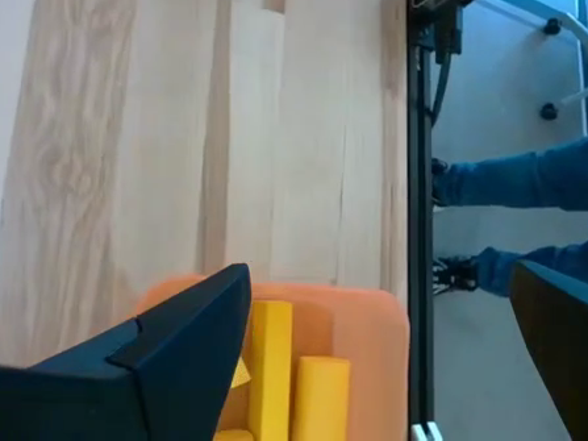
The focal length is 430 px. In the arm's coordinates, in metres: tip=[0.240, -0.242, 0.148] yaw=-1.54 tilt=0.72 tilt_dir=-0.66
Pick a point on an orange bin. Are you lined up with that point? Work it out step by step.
Orange bin: at (368, 323)
Where the gripper would land if it went straight down: (228, 286)
Error right in the picture ≈ 0.092 m
Error up in the picture ≈ -0.024 m
Picture right, in the arm's axes = (cos(yaw), sin(yaw)) = (cos(-1.54), sin(-1.54)) = (0.031, -1.000)
Picture up, in the arm's axes = (-sin(yaw), cos(yaw)) = (1.000, 0.031)
Move = error right · picture right + error up · picture up = 0.092 · (0.031, -1.000) + (-0.024) · (1.000, 0.031) = (-0.021, -0.093) m
New position = tip + move = (0.240, -0.242) + (-0.021, -0.093) = (0.219, -0.335) m
Length of the move = √((-0.021)² + (-0.093)²) = 0.095 m
Lined up (within 0.02 m)? 0.095 ≥ 0.02, so no
